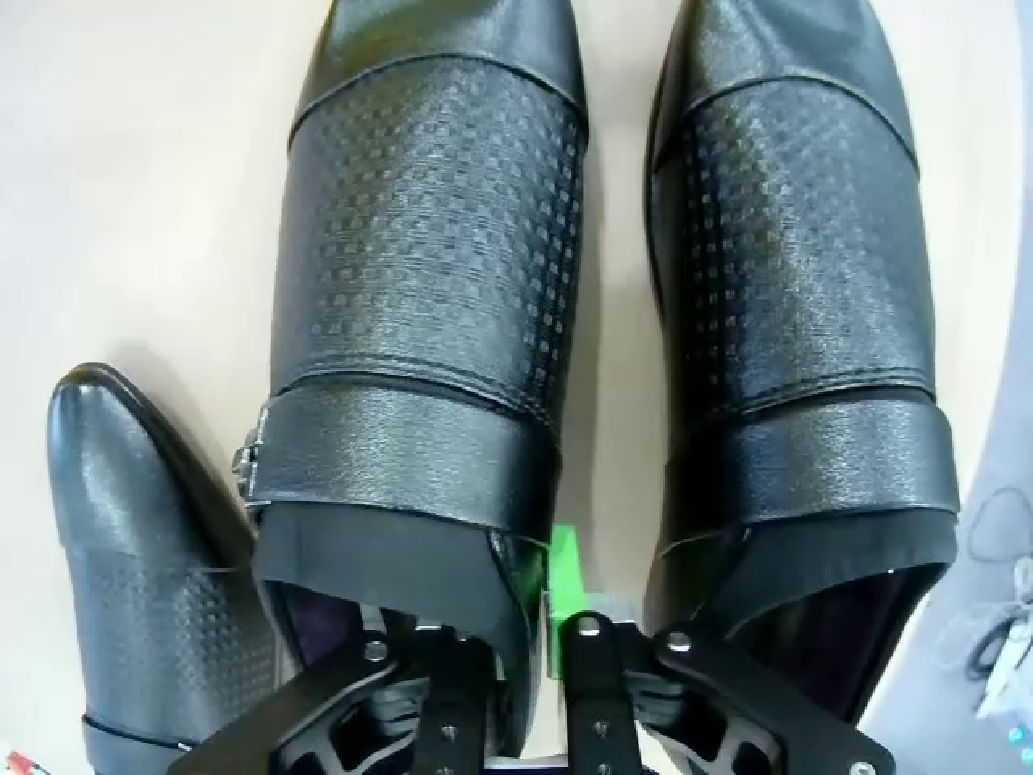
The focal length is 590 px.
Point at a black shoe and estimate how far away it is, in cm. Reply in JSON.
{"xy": [399, 469], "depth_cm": 10.3}
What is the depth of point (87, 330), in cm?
19.0
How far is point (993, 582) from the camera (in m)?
1.244
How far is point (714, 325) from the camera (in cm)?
12.8
